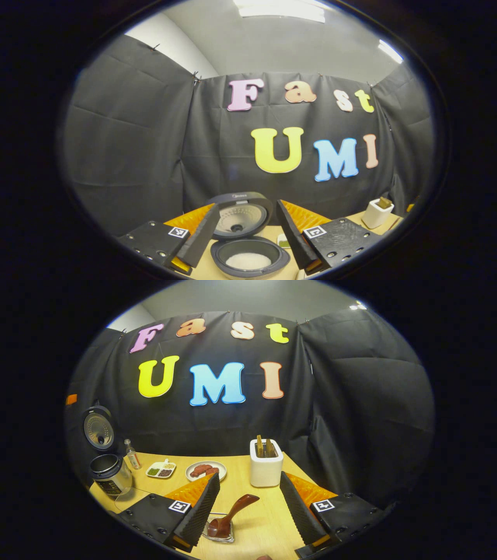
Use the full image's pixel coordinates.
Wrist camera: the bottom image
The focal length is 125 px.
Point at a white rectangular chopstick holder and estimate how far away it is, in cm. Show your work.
Location: (266, 468)
Endpoints: (250, 461), (283, 461)
Size in the image = 283 − 250 = 33 px
Actual size ≈ 11.0 cm
Depth = focal length × actual size / size in the image = 125 × 11.0 / 33 = 41.7 cm
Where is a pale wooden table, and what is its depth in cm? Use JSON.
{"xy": [248, 509], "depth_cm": 31.8}
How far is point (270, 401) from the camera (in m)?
0.838
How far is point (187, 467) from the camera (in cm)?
58.0
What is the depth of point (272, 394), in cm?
82.6
